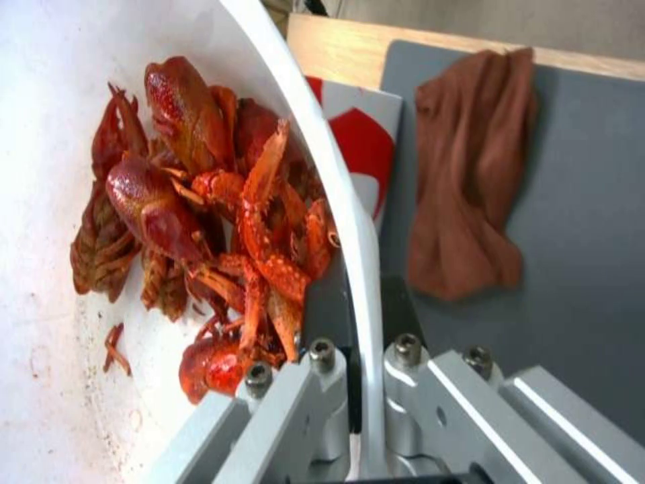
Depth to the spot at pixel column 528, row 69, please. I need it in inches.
12.0 in, roughly.

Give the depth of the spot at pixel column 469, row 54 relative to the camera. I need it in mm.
Somewhere near 362 mm.

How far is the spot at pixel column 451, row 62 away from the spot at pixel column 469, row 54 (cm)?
My estimate is 2.4 cm.

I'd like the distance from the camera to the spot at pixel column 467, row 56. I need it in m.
I'd estimate 0.364 m.

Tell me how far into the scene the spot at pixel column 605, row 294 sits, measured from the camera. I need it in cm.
Its depth is about 29.8 cm.

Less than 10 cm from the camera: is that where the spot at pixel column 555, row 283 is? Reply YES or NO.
NO

